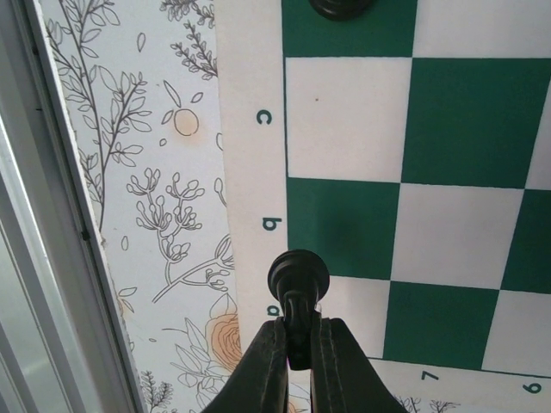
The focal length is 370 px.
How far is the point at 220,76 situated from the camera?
116mm

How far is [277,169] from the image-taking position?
0.12m

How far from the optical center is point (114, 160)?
0.14 m

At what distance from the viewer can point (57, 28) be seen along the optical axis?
0.12 metres

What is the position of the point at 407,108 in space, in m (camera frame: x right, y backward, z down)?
(0.039, -0.107, -0.029)

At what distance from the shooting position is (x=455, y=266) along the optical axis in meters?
0.12

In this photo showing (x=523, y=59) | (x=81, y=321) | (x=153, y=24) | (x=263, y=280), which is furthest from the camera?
(x=81, y=321)

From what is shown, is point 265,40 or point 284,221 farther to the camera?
point 284,221

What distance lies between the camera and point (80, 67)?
0.13 m

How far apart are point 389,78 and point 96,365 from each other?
0.18 m

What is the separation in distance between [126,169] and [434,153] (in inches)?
4.19

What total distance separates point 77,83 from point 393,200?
0.11 metres

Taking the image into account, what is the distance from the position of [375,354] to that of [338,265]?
0.04 meters

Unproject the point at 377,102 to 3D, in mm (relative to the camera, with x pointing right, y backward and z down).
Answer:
(30, -108, -31)

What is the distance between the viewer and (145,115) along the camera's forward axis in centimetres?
12.8

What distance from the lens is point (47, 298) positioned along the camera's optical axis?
16.9 cm

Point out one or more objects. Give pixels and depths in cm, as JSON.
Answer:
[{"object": "flat green-and-white checkered board", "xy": [465, 129], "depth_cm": 10.5}]

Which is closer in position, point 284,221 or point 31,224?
point 284,221
